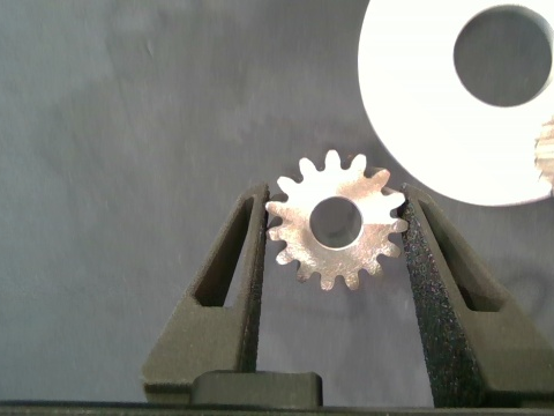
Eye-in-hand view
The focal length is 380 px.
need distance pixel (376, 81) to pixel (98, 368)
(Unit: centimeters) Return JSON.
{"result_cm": 22.0}
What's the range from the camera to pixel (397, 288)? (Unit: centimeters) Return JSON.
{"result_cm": 19.8}
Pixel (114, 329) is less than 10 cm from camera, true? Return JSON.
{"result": false}
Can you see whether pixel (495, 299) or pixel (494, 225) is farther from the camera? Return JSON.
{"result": "pixel (494, 225)"}
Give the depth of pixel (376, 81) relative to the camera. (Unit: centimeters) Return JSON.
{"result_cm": 18.3}
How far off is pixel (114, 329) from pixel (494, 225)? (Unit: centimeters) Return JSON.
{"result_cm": 21.6}
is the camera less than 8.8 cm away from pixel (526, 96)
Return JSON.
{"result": false}
